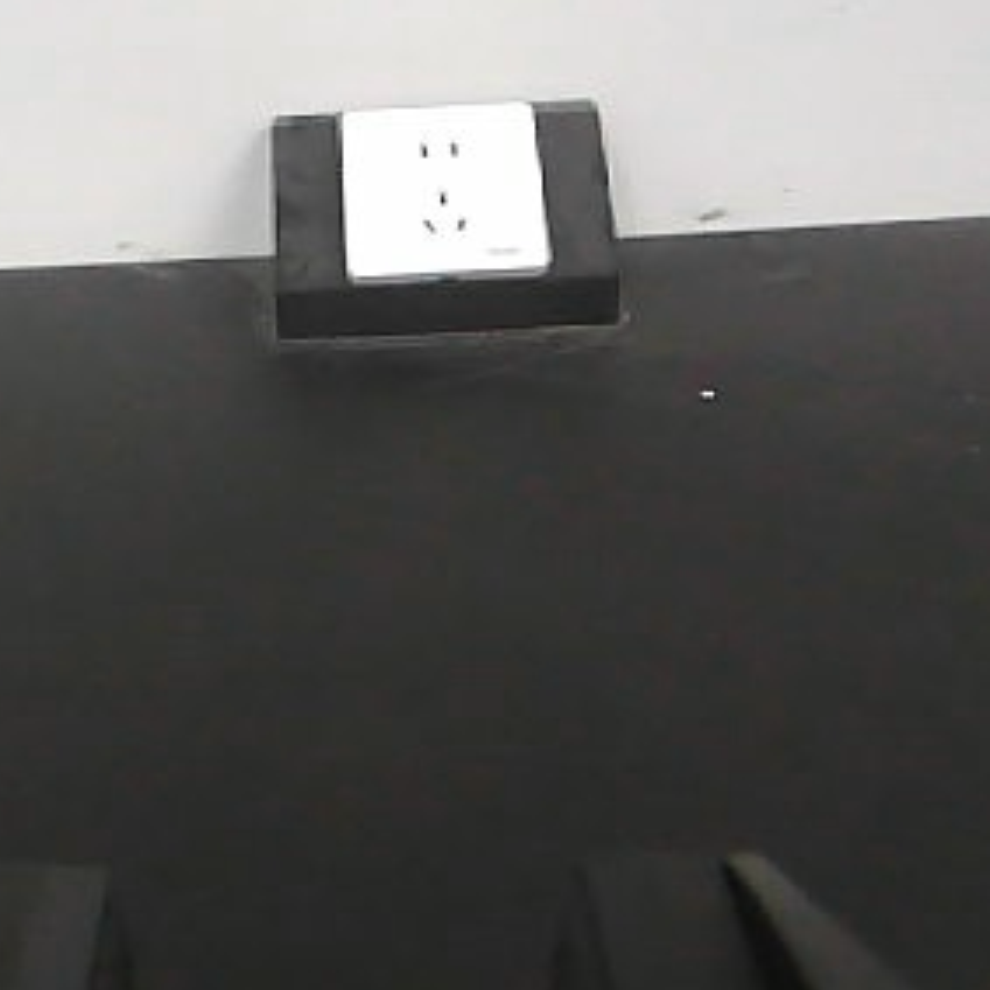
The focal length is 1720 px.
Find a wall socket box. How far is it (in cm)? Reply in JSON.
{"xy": [425, 218], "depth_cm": 74.5}
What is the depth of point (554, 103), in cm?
77.5
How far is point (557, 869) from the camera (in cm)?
47.7
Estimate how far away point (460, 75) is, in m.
0.776
